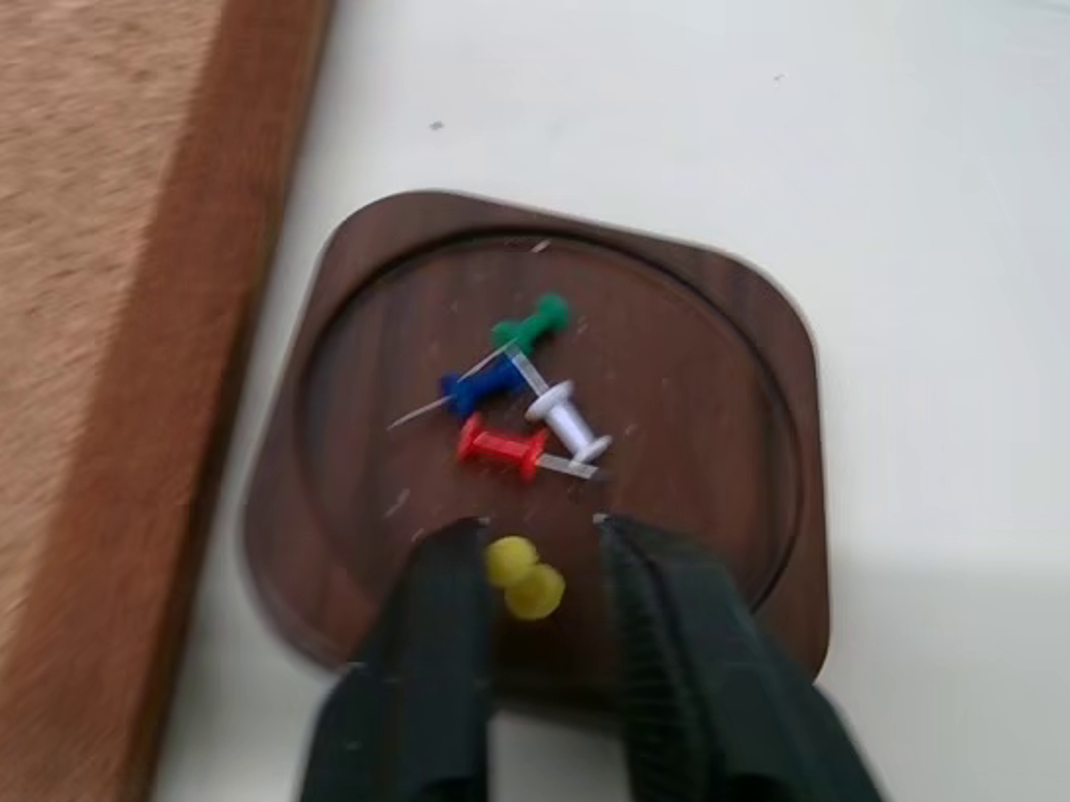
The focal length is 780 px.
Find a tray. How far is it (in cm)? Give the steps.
Pixel: (737, 397)
Endpoints: (272, 411), (825, 499)
Span in the image = sqrt((825 - 272)**2 + (499 - 411)**2) = 560 px
Real span ~ 8.8 cm
Distance from the camera = focal length * real span / span in the image = 780 * 8.8 / 560 = 12.3 cm
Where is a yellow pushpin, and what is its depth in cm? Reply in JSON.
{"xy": [527, 584], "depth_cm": 10.3}
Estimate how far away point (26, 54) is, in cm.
14.1
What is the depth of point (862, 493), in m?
0.136
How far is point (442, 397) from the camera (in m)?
0.124
